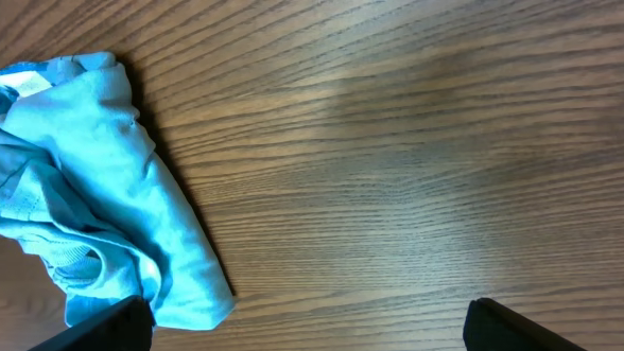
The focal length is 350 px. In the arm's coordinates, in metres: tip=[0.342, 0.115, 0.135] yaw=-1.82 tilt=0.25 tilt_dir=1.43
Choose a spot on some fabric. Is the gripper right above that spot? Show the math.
Fabric: at (73, 183)
Going straight down, the gripper lands at: (365, 149)
Offset right in the picture ≈ -0.194 m
Offset up in the picture ≈ -0.029 m
Picture right, in the arm's axes = (cos(yaw), sin(yaw)) = (cos(-1.82), sin(-1.82)) = (-0.247, -0.969)
Picture up, in the arm's axes = (-sin(yaw), cos(yaw)) = (0.969, -0.247)
Move = offset right × picture right + offset up × picture up = -0.194 × (-0.247, -0.969) + (-0.029) × (0.969, -0.247) = (0.020, 0.195) m
New position = tip + move = (0.342, 0.115) + (0.020, 0.195) = (0.362, 0.310) m
Length of the move = √(0.020² + 0.195²) = 0.196 m
Lined up (within 0.02 m)? 0.196 ≥ 0.02, so no
